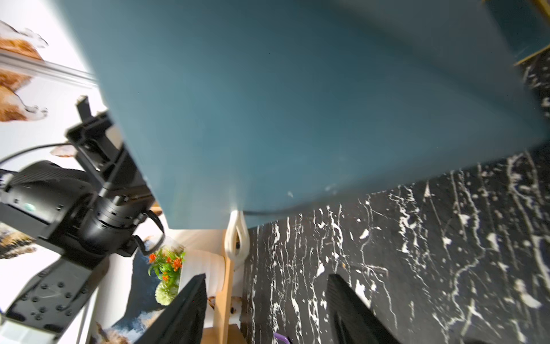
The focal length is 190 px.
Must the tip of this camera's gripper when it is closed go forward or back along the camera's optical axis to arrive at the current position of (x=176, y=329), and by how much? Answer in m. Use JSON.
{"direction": "back", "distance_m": 0.035}

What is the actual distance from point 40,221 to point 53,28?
1.866 ft

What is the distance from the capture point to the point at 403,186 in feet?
0.661

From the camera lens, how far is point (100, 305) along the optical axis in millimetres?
537

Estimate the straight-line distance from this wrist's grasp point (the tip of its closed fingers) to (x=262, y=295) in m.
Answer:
0.444

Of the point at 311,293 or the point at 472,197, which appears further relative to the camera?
the point at 311,293

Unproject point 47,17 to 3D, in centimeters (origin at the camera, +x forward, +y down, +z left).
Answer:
(47.8, -36.6, 54.6)

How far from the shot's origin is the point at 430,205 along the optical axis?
17.7cm

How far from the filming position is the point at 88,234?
24.4cm

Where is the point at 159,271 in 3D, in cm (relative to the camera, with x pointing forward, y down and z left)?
(53.6, 25.1, 29.9)

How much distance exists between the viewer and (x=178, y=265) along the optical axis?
1.701 ft

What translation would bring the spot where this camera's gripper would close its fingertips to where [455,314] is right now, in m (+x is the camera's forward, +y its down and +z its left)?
(0.056, 0.052, -0.148)

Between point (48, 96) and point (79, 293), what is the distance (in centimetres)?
68.4

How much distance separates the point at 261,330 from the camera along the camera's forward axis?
0.453 m

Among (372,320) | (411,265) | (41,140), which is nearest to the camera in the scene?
(372,320)

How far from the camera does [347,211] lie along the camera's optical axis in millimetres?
265

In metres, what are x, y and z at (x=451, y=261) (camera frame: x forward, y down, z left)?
(0.158, 0.066, -0.152)

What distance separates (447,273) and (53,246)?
41.1cm

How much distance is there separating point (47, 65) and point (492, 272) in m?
1.021

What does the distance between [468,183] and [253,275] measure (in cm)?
51.5

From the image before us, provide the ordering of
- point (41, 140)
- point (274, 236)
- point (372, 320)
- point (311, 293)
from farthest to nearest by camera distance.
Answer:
point (41, 140)
point (274, 236)
point (311, 293)
point (372, 320)

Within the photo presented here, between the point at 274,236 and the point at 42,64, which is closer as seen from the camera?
the point at 274,236

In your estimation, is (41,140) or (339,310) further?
(41,140)

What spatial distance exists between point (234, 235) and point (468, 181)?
19.1cm

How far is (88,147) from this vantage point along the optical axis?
17.6cm

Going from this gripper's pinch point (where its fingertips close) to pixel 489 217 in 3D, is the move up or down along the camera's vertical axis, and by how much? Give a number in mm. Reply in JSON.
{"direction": "up", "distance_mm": 21}

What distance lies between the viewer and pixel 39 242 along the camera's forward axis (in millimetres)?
227
